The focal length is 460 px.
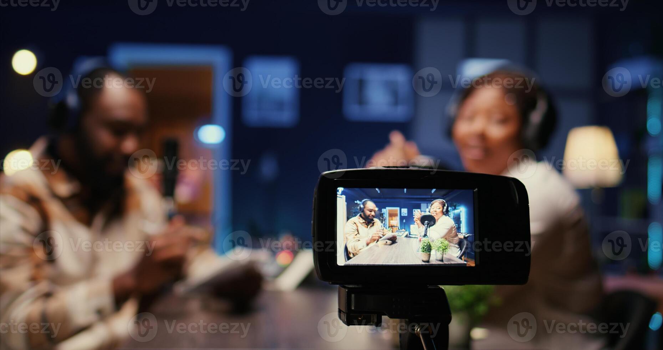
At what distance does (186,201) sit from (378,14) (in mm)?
1583

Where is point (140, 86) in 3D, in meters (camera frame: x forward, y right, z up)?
(2.58, -1.08, 0.50)

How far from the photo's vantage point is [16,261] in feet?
7.45

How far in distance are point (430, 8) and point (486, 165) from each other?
3.34 ft

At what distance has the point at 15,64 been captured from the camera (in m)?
2.56

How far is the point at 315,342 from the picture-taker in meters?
1.68

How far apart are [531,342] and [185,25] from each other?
8.45 ft

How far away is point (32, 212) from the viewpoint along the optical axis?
223 centimetres

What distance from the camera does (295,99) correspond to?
2.71 meters

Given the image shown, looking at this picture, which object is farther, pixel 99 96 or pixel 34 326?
pixel 99 96

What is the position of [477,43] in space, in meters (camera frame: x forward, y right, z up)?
(2.81, 0.90, 0.81)

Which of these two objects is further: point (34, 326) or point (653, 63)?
point (653, 63)

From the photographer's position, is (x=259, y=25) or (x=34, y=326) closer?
(x=34, y=326)

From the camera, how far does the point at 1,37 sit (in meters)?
2.58

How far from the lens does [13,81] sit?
255cm

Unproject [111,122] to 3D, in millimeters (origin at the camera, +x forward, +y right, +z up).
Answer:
(2457, -1184, 283)

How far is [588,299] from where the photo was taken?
2.57 metres

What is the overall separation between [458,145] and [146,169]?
1787 mm

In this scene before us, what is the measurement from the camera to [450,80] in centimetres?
277

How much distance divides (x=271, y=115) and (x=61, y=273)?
138cm

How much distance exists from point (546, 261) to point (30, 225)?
104 inches
